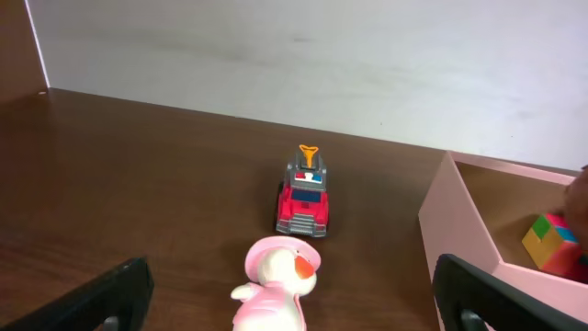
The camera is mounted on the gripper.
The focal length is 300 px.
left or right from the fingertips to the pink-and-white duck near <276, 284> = Left.
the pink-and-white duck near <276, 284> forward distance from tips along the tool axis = 96 mm.
